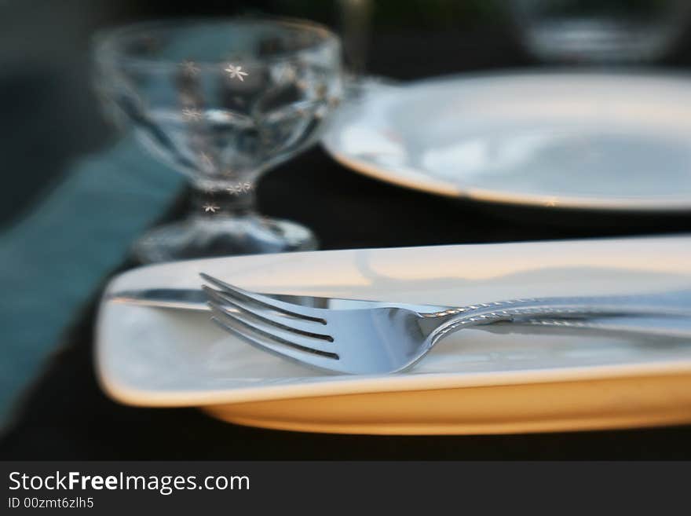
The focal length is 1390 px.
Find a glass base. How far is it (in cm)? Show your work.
Pixel: (222, 238)
Edge pixels: (134, 244), (312, 233)
Apparent size = sqrt((312 - 134)^2 + (244 - 233)^2) = 178 px
Actual size ≈ 6.9 cm
Distance from the camera = focal length * actual size / apparent size = 1390 * 6.9 / 178 = 53.9 cm
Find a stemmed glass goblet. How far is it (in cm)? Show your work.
Pixel: (222, 118)
Edge pixels: (213, 21), (232, 252)
Apparent size = sqrt((232 - 213)^2 + (252 - 21)^2) = 232 px
Actual size ≈ 9.2 cm
Distance from the camera = focal length * actual size / apparent size = 1390 * 9.2 / 232 = 55.1 cm
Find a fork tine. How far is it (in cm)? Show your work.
Pixel: (276, 334)
Edge pixels: (210, 307), (337, 356)
Apparent size = sqrt((337 - 210)^2 + (356 - 307)^2) = 136 px
Actual size ≈ 4.2 cm
Distance from the camera = focal length * actual size / apparent size = 1390 * 4.2 / 136 = 42.9 cm
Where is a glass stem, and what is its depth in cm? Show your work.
Pixel: (224, 201)
Edge pixels: (192, 203), (255, 199)
Apparent size = sqrt((255 - 192)^2 + (203 - 199)^2) = 63 px
Actual size ≈ 2.5 cm
Distance from the camera = focal length * actual size / apparent size = 1390 * 2.5 / 63 = 55.2 cm
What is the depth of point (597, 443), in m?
0.43
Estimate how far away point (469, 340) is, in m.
0.44
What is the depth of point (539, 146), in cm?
66.5
